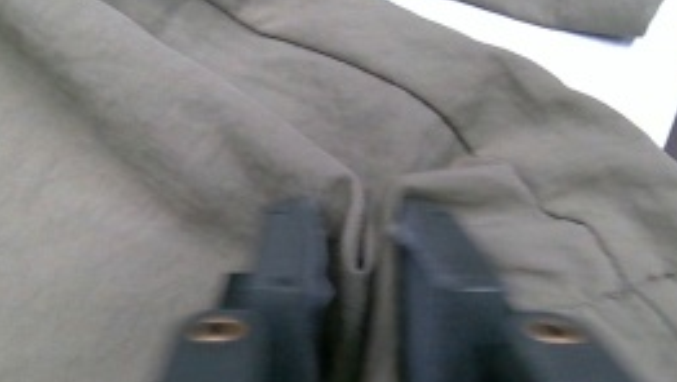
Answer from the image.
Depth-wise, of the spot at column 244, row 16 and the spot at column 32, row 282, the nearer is the spot at column 32, row 282.
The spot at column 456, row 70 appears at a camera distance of 5 inches.
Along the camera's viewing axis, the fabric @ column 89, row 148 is 5 inches out.
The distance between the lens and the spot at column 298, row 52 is 5 inches.
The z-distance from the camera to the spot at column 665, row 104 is 6 inches.
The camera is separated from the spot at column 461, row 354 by 3 inches.
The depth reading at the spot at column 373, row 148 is 5 inches.
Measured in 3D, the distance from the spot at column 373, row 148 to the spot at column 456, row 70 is 1 inch.
